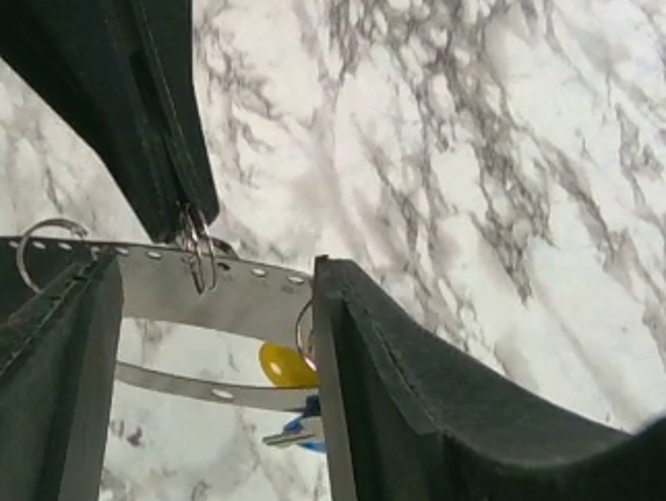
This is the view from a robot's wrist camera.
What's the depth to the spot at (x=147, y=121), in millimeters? Maybe 187 mm.
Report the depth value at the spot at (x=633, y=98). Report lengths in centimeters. Somewhere near 70.7 cm.
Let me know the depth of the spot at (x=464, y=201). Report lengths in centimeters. The spot at (x=464, y=201) sits about 59.7 cm away.
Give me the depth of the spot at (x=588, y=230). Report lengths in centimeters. The spot at (x=588, y=230) sits about 63.3 cm away.
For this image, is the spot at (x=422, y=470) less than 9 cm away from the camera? yes
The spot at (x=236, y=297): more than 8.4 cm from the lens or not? yes
